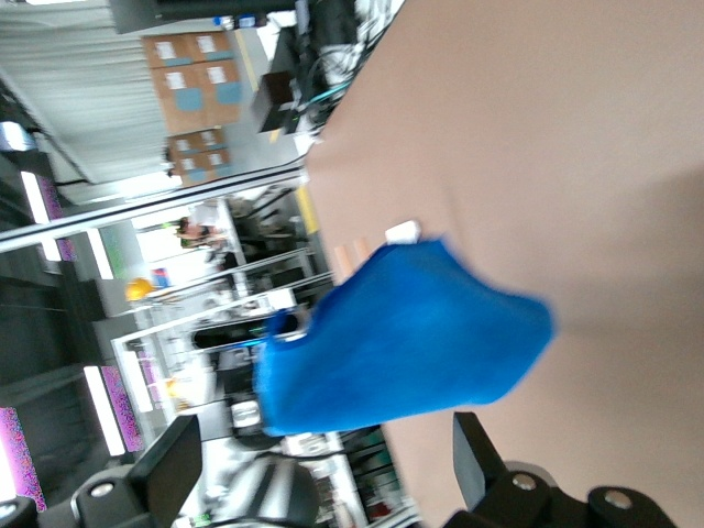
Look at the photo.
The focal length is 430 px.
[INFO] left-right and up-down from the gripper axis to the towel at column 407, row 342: right by 42 millimetres, then up by 7 millimetres
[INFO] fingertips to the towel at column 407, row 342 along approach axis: 79 millimetres
